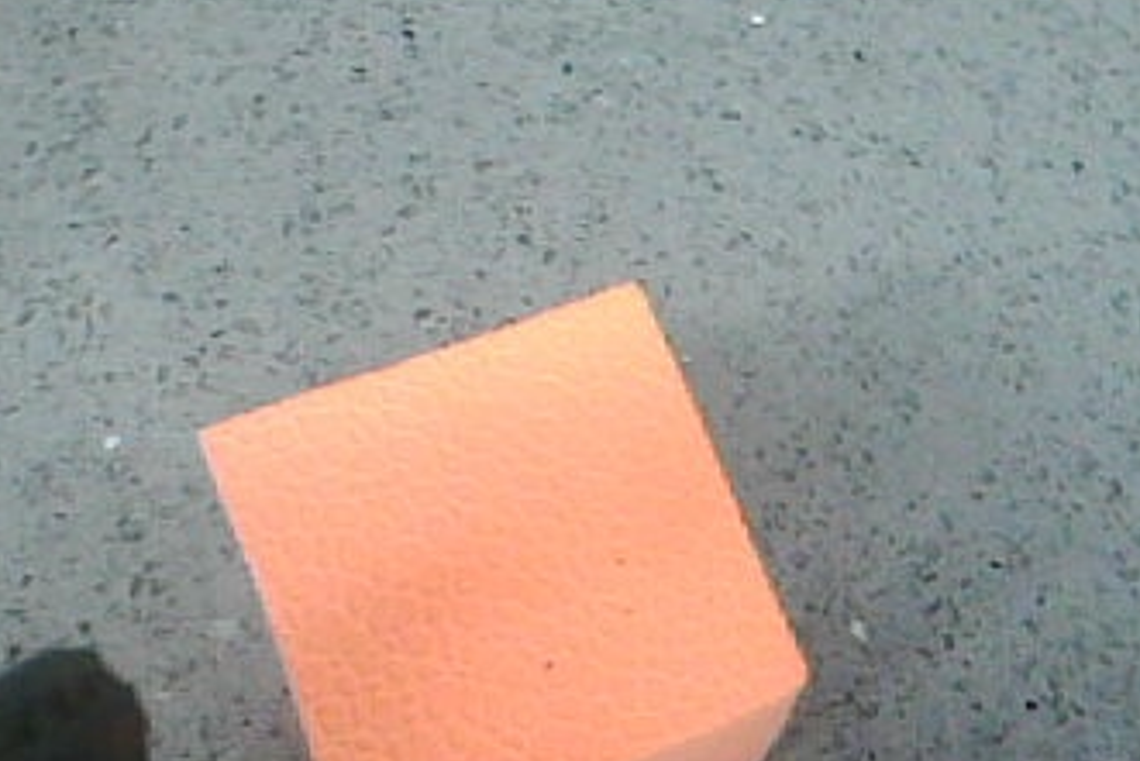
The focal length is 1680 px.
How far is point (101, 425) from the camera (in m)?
0.27
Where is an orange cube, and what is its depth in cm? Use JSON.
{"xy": [521, 607], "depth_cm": 20.6}
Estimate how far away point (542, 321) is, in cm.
22.1
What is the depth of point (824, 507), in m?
0.28
